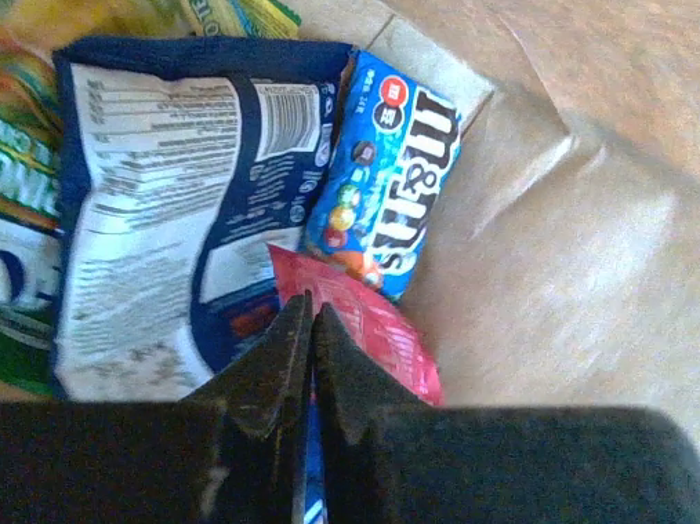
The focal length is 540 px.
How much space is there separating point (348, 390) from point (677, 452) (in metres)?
0.06

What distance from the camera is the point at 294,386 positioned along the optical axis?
0.290ft

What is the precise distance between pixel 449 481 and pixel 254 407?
0.05 m

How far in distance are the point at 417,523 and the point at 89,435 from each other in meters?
0.02

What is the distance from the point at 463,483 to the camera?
0.104 feet

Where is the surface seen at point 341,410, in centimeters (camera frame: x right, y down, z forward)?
(-0.1, 2.0, 7.5)

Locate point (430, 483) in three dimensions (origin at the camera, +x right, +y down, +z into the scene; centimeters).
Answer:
(0.5, 1.3, 3.2)

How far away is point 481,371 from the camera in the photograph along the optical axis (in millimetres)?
313

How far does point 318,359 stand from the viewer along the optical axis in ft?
0.34

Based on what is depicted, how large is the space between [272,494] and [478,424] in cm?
2.9

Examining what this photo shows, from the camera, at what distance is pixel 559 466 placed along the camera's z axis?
3.2 cm

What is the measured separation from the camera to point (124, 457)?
0.03 metres

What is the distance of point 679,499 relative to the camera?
1.25 inches

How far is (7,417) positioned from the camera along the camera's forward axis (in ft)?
0.11

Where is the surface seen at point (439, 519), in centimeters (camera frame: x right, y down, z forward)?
(0.5, 1.4, 3.0)

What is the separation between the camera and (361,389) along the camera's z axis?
0.280ft
